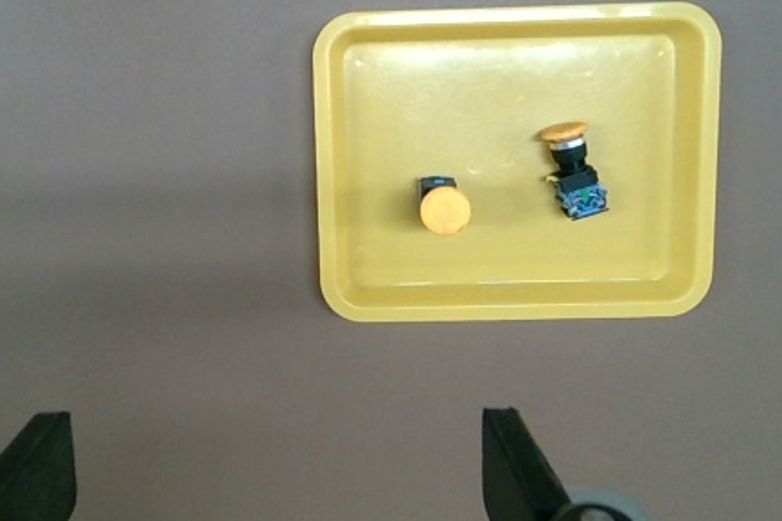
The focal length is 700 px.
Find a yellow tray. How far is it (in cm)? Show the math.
Position in the image: (425, 94)
Edge pixels: (316, 168), (715, 157)
Size in the image = √((715 - 316)² + (168 - 157)²) = 399 px
Actual size ≈ 33.3 cm
Distance = focal length · actual size / size in the image = 700 · 33.3 / 399 = 58.4 cm
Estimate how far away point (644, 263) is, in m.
0.612
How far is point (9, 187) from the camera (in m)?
0.629
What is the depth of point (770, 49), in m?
0.584
